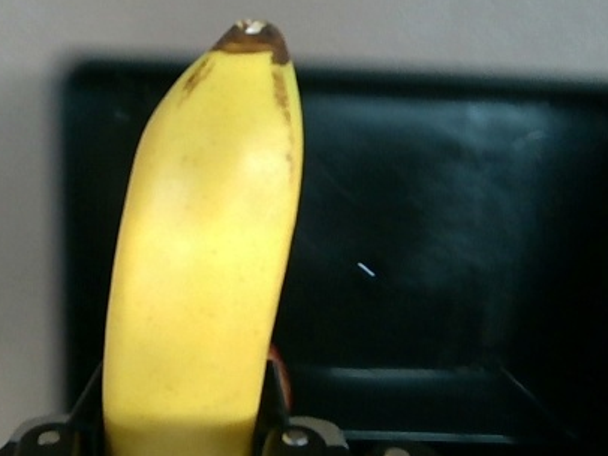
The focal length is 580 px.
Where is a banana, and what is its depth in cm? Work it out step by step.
Pixel: (207, 228)
Edges: (114, 269), (277, 298)
Size in the image = sqrt((277 - 114)**2 + (298 - 269)**2) = 166 px
Actual size ~ 3.3 cm
Distance from the camera = focal length * actual size / size in the image = 580 * 3.3 / 166 = 11.5 cm
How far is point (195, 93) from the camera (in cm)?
11.1
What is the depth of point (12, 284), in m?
0.352
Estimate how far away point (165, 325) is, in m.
0.109
